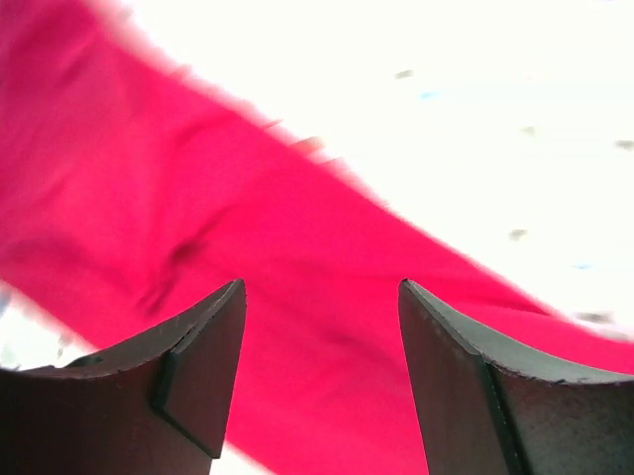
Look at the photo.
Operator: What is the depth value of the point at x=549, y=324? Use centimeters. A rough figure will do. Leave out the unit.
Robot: 24
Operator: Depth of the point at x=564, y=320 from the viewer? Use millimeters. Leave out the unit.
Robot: 249
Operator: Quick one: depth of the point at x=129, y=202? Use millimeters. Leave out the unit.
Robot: 269
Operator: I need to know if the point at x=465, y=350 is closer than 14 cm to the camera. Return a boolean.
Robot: true
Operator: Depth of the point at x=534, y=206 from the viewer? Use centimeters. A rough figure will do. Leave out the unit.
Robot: 26
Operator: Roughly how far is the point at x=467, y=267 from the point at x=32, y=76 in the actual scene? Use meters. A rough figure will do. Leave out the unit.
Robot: 0.33
